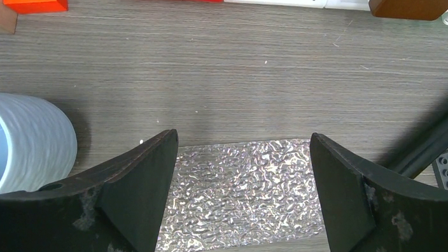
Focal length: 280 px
Query: I need the distance from the fingertips to the black cylinder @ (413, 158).
[A] 11 inches [B] 6 inches [C] 4 inches
Result: A
